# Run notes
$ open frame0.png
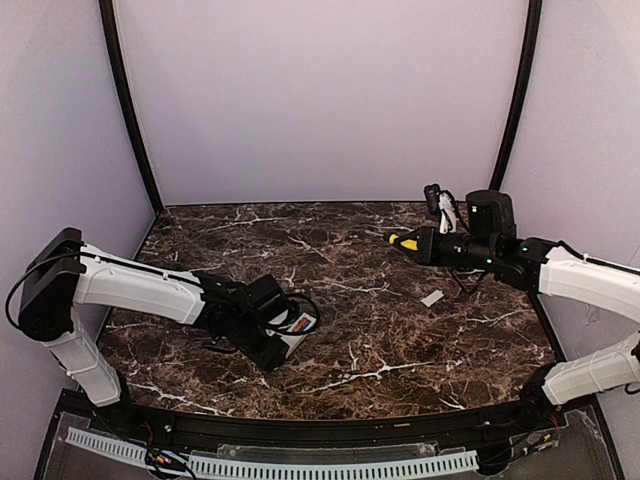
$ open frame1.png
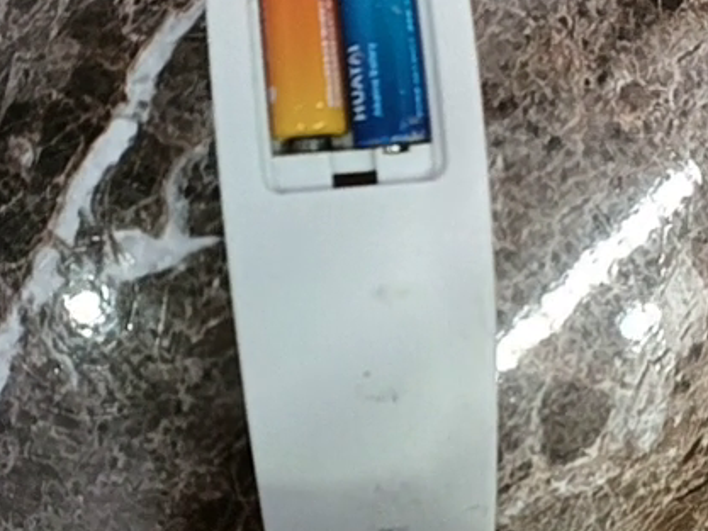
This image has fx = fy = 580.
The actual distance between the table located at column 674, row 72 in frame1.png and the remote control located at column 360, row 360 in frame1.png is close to 8.0 cm.
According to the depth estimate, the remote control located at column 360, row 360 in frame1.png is 7.6 cm from the camera.
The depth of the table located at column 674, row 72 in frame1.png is 9.5 cm.
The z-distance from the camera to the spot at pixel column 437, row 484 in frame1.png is 7.9 cm.
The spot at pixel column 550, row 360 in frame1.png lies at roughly 10.1 cm from the camera.
